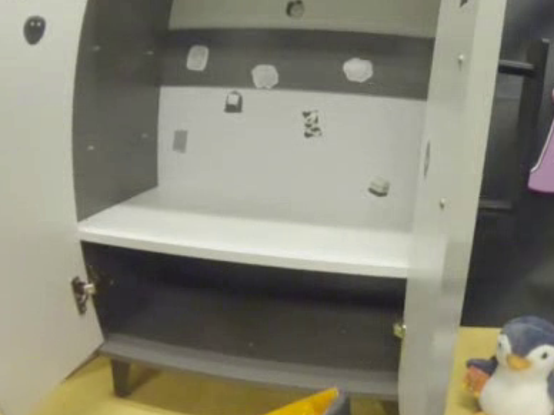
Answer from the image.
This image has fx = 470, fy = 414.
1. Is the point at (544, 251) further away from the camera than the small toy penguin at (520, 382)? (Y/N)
Y
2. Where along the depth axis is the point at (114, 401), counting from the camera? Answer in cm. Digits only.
70.4
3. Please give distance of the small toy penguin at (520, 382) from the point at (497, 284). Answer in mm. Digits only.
482
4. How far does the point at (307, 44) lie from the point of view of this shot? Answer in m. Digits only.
0.722
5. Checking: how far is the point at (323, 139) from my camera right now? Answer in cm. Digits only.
75.5
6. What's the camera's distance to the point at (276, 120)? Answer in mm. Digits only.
767
